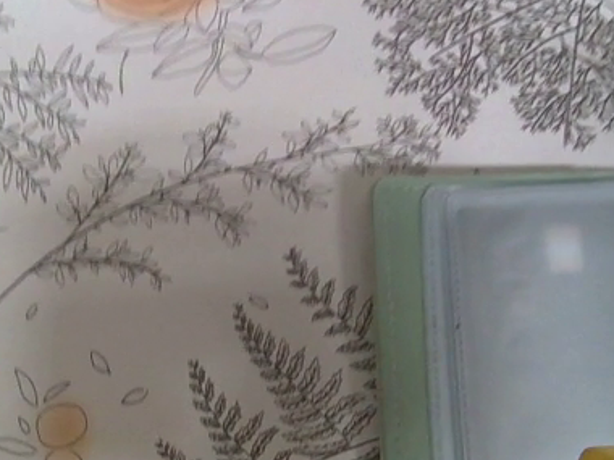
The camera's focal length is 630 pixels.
Could you check if the point at (296, 126) is closer to the camera than 8.9 cm? Reply YES or NO.
NO.

Estimate depth: the point at (419, 49).
17.4 cm.

How far would I have to move to get from the point at (419, 49) to the point at (296, 126) in a straight line?
4.0 cm.

Estimate how far from the lens the point at (605, 115) is.
17.4 cm.

